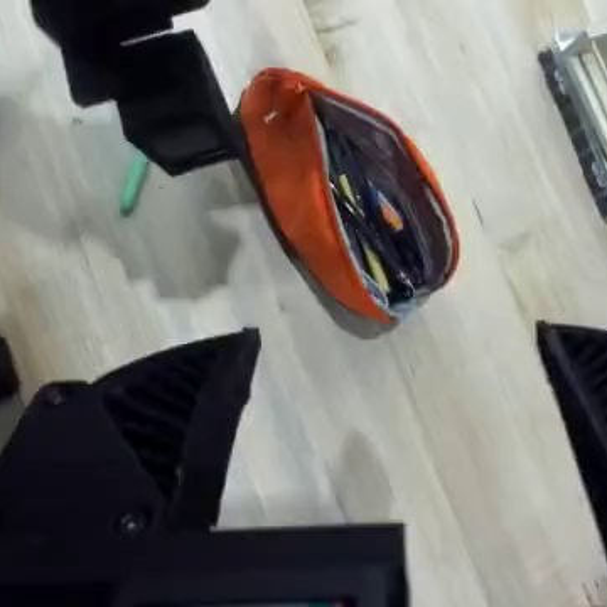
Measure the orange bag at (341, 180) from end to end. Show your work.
True span: about 21.9 cm
Edge pixels: (263, 73), (426, 296)
Apparent span = sqrt((426 - 263)^2 + (296 - 73)^2) = 276 px
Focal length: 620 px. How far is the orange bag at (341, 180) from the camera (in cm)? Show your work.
Depth = focal length * true span / apparent span = 620 * 21.9 / 276 = 49.2 cm
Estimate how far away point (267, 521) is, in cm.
48.4
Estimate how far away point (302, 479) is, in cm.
49.7
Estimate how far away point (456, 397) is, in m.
0.555
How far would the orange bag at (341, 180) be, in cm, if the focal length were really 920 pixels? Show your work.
Depth = focal length * true span / apparent span = 920 * 21.9 / 276 = 73.0 cm
